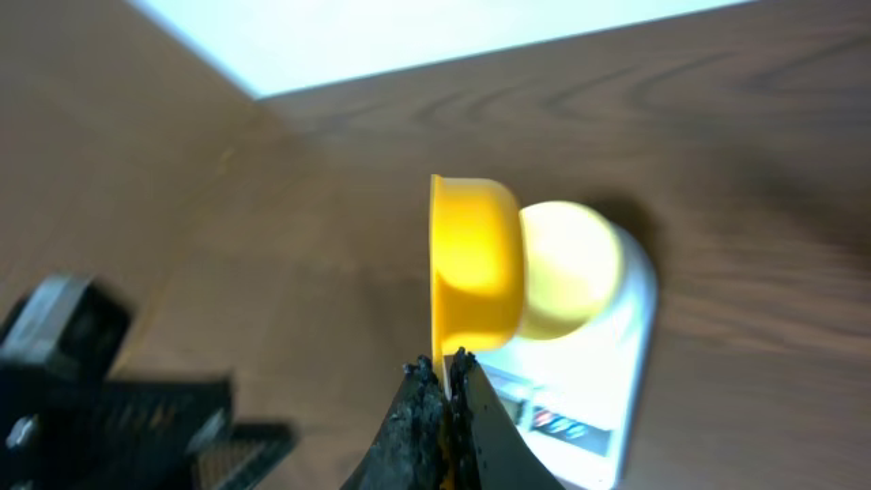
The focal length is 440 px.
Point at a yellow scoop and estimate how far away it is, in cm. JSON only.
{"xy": [477, 236], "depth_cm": 10.7}
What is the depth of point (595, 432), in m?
0.345
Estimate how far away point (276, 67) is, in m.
0.833
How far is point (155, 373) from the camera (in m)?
0.751
